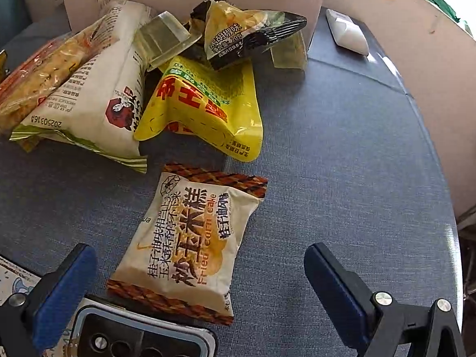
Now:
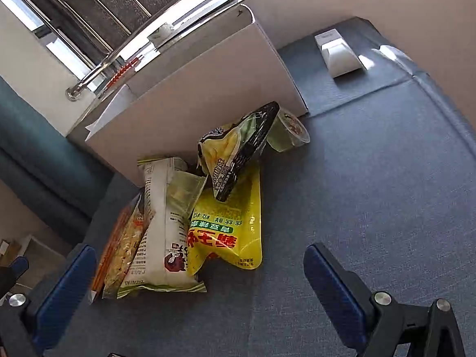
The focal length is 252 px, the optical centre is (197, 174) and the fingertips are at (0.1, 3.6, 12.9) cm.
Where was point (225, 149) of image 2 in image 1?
[246, 19]
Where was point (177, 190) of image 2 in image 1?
[160, 29]
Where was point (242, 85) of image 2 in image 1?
out of view
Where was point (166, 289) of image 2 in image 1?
[90, 148]
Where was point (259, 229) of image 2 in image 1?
[258, 119]
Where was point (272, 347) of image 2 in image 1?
[240, 281]
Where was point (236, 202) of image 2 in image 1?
[217, 82]
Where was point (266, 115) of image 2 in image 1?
[299, 21]
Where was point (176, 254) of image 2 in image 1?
[126, 103]
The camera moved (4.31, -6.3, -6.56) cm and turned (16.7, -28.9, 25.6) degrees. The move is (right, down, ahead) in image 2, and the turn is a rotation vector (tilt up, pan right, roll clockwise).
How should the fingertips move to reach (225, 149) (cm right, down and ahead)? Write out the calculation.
In image 1: (246, 19)
Lens distortion: too large to triangulate
Estimated depth ≈ 21.6 cm
Right of the camera = (x − centre x) × depth ÷ focal length = (225 − 197) × 21.6 ÷ 252 = 2.4 cm
Down from the camera = (y − centre y) × depth ÷ focal length = (149 − 174) × 21.6 ÷ 252 = -2.1 cm
From the fingertips = (right, down, depth) − fingertips = (2.4, -2.1, 21.6) − (0.1, 3.6, 12.9) = (2.3, -5.7, 8.7) cm
Would the fingertips close on that exact spot? no
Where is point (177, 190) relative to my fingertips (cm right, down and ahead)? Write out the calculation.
In image 1: (160, 29)
Lens distortion: too large to triangulate
Estimated depth ≈ 24.0 cm
Right of the camera = (x − centre x) × depth ÷ focal length = (177 − 197) × 24.0 ÷ 252 = -1.9 cm
Down from the camera = (y − centre y) × depth ÷ focal length = (190 − 174) × 24.0 ÷ 252 = 1.5 cm
From the fingertips = (right, down, depth) − fingertips = (-1.9, 1.5, 24.0) − (0.1, 3.6, 12.9) = (-2.0, -2.1, 11.1) cm
Would the fingertips close on that exact spot? no
